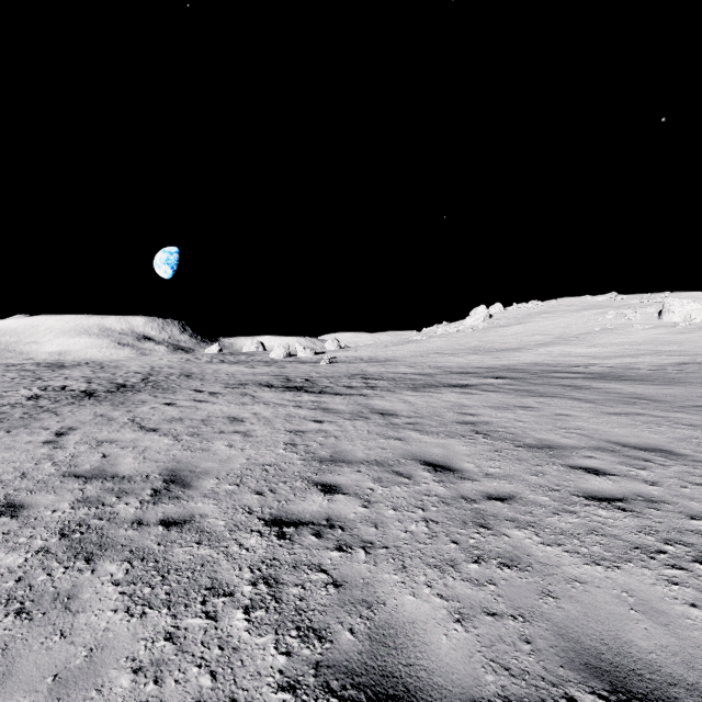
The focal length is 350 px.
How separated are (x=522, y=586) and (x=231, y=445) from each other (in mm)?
5718

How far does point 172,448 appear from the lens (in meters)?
7.12

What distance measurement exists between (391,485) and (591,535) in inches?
94.9

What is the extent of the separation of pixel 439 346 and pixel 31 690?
136 feet

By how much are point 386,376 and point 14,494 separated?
16.4 m

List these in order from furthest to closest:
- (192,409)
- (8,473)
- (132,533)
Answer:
(192,409)
(8,473)
(132,533)

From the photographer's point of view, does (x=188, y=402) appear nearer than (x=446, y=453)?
No

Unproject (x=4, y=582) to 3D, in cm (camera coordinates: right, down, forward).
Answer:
(-310, 208, 314)

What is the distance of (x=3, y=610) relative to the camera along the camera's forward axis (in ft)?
9.24

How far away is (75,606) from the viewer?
286 cm

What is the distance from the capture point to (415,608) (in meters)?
2.78

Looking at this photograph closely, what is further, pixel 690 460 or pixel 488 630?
pixel 690 460

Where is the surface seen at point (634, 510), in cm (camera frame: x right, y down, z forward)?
(346, 194, 428)

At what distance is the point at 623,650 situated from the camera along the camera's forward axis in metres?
2.38

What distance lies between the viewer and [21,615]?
2758 millimetres

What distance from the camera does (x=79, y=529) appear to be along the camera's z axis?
4051mm

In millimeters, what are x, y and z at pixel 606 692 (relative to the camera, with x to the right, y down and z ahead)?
(1528, 2048, 2104)

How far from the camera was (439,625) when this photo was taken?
2611 millimetres

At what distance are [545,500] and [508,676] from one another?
281cm

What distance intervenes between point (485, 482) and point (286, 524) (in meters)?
2.94

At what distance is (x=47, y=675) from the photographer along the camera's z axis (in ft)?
7.41

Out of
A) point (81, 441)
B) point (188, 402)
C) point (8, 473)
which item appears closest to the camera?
point (8, 473)
